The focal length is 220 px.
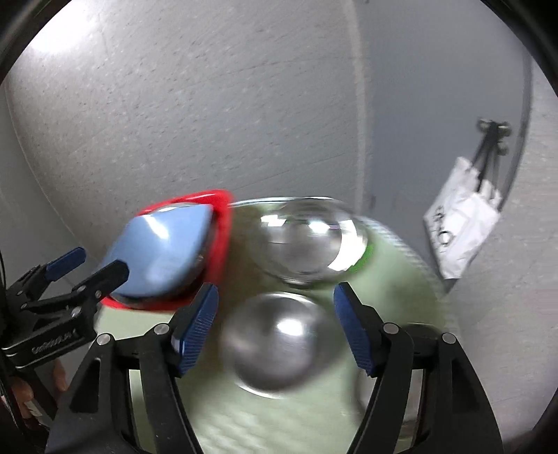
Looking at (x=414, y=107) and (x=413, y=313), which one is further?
(x=414, y=107)

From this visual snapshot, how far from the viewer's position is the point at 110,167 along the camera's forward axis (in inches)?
30.97

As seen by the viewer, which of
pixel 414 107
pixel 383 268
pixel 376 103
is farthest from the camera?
pixel 376 103

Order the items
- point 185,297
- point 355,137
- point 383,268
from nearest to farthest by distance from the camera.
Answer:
point 185,297, point 383,268, point 355,137

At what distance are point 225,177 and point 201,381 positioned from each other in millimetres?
990

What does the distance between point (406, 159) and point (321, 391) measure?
1117mm

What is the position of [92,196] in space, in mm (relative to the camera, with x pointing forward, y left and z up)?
(822, 960, 177)

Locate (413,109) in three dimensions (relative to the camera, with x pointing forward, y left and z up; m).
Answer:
(0.716, -0.644, 0.550)

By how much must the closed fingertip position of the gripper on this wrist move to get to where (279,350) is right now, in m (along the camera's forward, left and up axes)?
(0.076, -0.005, -0.094)

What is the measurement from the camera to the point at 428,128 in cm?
68.3

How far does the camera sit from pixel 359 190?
142.6 centimetres

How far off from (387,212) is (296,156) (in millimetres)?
696

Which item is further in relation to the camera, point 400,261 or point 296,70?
point 296,70

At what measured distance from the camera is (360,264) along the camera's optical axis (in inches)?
11.11

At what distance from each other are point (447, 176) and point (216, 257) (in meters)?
0.97

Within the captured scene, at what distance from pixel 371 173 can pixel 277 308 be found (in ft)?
4.30

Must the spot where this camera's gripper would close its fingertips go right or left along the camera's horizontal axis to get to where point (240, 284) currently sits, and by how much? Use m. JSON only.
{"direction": "left", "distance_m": 0.048}

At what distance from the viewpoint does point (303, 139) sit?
1.07 meters

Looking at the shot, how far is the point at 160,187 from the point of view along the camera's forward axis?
0.97 m

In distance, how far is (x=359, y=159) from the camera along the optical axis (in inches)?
49.23

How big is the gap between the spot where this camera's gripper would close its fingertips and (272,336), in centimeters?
11.6

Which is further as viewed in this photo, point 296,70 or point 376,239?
point 296,70

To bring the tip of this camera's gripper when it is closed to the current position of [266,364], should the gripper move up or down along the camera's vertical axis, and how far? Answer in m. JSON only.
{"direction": "down", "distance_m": 0.107}

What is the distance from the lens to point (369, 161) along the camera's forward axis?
1231 mm

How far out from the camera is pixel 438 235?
66.2 cm

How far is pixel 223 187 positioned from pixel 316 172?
54.6cm

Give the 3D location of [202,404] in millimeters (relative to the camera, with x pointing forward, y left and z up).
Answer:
(177, 83, -203)
